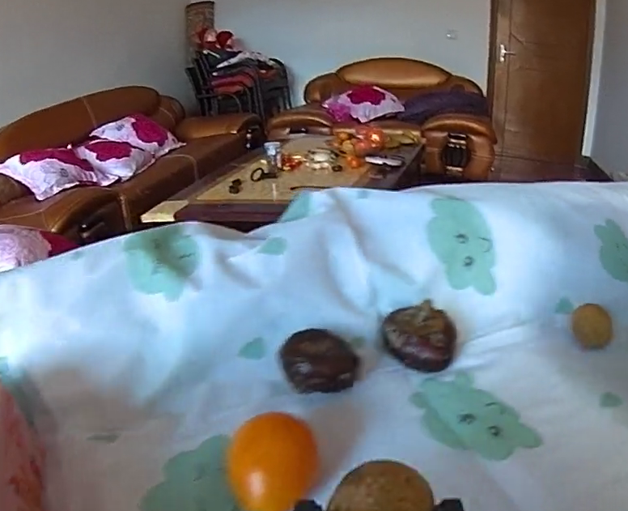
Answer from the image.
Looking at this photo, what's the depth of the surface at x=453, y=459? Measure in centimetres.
Close to 19.5 centimetres.
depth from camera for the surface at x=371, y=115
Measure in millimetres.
Close to 3392 millimetres.
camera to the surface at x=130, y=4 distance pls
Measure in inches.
Around 134.4 inches.
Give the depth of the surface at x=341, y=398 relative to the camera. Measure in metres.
I'd estimate 0.240 metres.
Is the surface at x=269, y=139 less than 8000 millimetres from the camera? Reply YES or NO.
YES.
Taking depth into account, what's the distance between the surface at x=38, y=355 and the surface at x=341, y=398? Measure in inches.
Best guess: 6.6 inches.
